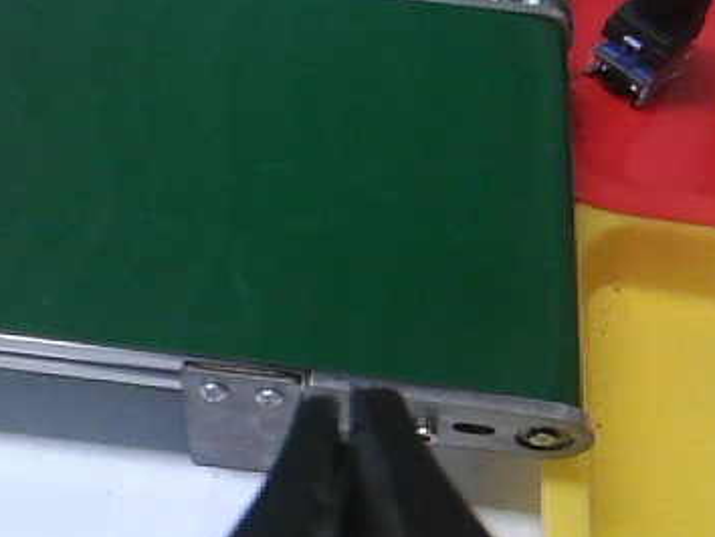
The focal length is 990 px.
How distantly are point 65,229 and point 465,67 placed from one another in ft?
0.465

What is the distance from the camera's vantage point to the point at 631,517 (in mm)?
331

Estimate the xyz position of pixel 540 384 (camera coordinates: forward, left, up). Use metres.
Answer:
(0.276, -0.050, -0.032)

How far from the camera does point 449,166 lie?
31.2cm

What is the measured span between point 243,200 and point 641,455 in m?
0.160

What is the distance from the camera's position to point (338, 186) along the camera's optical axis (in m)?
0.304

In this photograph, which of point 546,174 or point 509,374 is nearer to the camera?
point 509,374

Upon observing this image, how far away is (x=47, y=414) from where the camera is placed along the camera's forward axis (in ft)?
1.084

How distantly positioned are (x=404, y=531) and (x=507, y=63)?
0.273 m

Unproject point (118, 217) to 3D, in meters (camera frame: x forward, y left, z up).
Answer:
(0.290, 0.070, 0.015)

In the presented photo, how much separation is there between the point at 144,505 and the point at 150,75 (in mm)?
137

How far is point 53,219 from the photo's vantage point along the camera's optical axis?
288 mm

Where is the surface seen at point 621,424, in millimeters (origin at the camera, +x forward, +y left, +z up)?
(347, -90, -53)

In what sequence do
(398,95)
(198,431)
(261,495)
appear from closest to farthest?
(261,495), (198,431), (398,95)

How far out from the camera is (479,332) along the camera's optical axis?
0.283 m

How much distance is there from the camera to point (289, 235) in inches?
11.56

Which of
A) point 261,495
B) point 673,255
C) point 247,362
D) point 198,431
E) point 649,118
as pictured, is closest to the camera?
point 261,495

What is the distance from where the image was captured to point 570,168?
32.1 centimetres

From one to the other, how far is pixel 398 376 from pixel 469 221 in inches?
2.25

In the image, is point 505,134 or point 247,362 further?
point 505,134

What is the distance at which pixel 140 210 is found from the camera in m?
0.292

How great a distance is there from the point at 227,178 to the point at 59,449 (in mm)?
105

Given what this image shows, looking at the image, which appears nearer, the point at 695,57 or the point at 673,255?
the point at 673,255
